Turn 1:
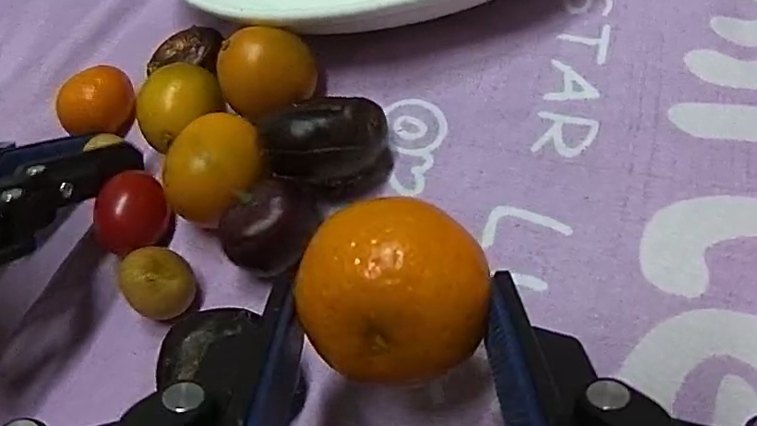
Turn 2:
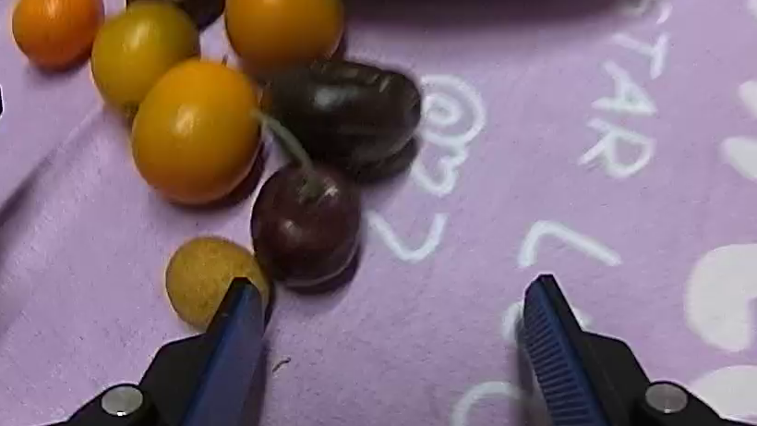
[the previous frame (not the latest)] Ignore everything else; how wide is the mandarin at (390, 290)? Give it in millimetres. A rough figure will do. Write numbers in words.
thirty-nine millimetres
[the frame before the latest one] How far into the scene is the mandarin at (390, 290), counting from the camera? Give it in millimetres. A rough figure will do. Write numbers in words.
one hundred one millimetres
